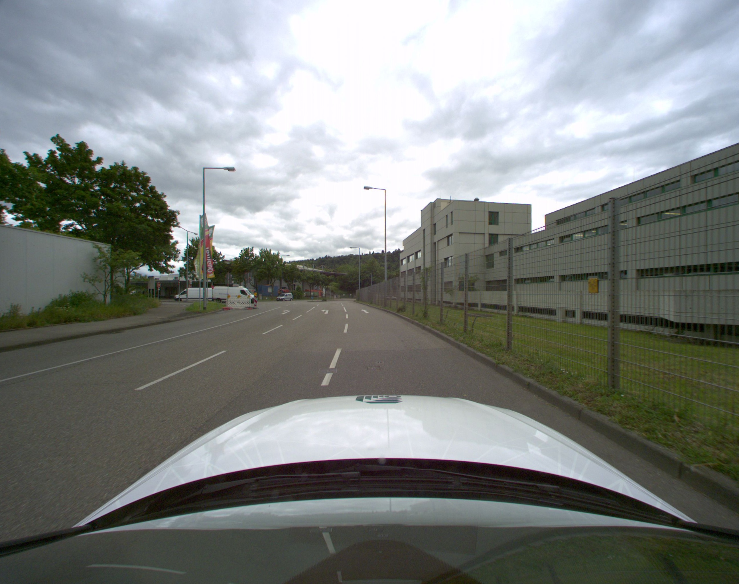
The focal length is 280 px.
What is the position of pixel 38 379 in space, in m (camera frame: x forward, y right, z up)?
(5.32, -6.47, -1.69)

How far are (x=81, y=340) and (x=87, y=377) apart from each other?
6.76 meters

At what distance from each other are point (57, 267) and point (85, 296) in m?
1.90

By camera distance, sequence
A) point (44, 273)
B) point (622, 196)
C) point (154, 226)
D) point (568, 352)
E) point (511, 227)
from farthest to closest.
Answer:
1. point (511, 227)
2. point (154, 226)
3. point (44, 273)
4. point (568, 352)
5. point (622, 196)

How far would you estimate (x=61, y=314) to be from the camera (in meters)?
12.6

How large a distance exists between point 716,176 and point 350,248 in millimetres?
56398

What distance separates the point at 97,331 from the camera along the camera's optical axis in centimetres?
1113

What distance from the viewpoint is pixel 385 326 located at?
1229cm

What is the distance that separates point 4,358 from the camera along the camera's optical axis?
7259mm

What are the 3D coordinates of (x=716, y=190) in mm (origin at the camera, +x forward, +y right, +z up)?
(2488, 3077, 891)

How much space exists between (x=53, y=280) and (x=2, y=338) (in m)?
7.61

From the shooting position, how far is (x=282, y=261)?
68.4 meters

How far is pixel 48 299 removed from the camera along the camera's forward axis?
14.6 m

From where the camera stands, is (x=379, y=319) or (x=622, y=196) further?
(x=379, y=319)

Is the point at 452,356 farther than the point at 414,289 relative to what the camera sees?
No

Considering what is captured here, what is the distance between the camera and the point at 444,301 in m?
10.6

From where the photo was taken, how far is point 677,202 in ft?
62.3

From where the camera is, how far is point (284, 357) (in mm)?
6733

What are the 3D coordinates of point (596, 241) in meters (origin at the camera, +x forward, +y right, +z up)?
(24.95, 20.00, 4.31)

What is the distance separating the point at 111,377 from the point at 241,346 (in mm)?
3057

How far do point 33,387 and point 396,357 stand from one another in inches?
263

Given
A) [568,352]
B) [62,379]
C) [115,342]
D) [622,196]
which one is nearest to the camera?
[622,196]
